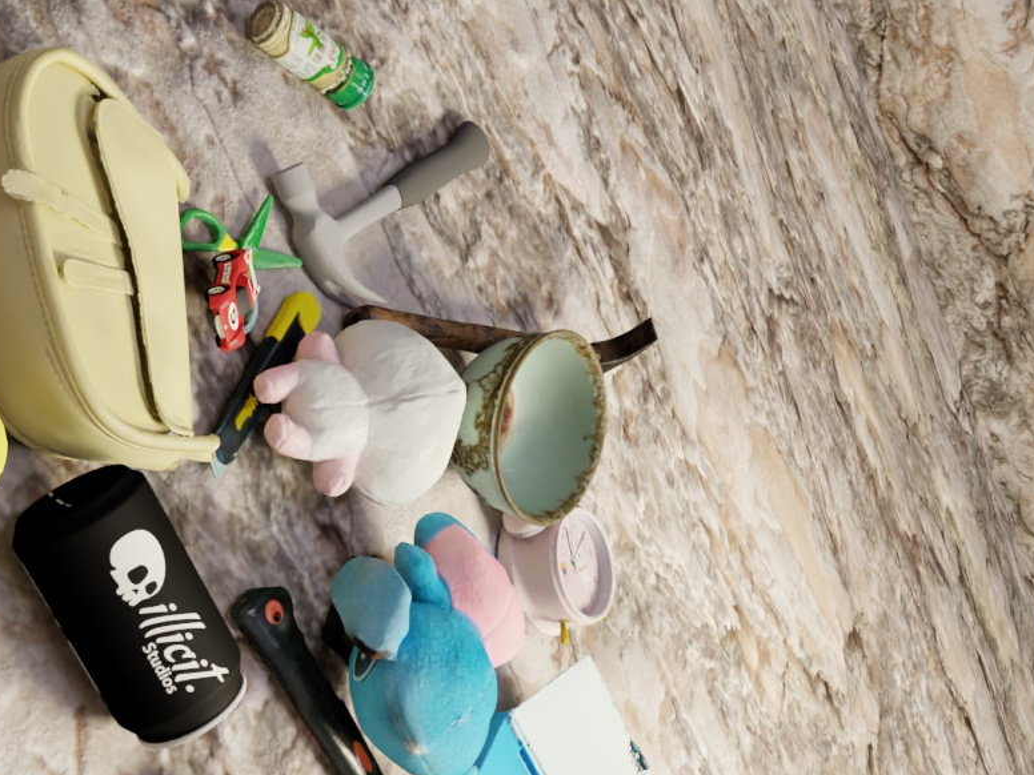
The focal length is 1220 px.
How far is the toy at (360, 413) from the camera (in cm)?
86.5
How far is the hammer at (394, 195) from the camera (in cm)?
102.0
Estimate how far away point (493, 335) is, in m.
1.022
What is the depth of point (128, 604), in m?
0.642
